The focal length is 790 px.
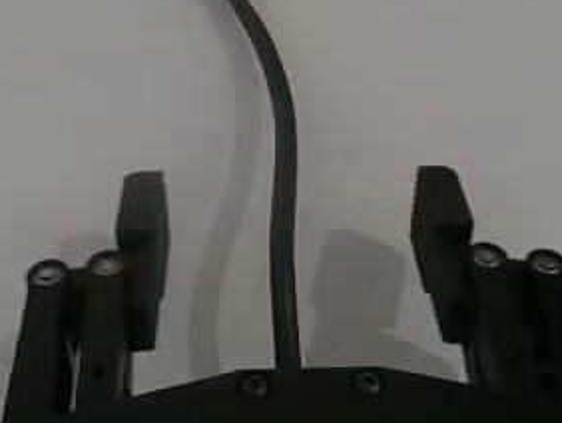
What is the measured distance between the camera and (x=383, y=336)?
0.16 metres

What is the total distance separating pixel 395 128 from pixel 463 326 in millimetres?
58

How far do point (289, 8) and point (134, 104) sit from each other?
0.160ft

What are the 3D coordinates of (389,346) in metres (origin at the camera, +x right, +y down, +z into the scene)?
(0.022, 0.027, 0.161)

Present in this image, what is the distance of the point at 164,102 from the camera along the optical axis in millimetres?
183

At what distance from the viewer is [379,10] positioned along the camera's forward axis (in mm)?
204

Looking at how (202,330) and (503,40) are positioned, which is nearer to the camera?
(202,330)

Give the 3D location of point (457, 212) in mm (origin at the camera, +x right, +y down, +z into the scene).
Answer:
(34, 0, 153)

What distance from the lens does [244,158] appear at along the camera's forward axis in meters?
0.18

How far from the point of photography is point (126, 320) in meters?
0.14

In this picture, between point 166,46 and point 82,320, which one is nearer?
point 82,320

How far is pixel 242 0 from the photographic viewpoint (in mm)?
191

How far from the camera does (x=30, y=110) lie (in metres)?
0.18

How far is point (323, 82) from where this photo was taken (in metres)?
0.19

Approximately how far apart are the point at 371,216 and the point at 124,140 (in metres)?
0.06

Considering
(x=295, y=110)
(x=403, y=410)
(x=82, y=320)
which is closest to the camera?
(x=403, y=410)

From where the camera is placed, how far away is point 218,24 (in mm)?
194

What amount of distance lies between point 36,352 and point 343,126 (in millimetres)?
89

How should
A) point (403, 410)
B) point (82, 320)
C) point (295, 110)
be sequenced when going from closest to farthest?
point (403, 410) → point (82, 320) → point (295, 110)

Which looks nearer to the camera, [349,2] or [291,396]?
[291,396]

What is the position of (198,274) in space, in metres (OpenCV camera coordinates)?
(-0.017, 0.013, 0.165)

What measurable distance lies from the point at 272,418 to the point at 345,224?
7.3 centimetres
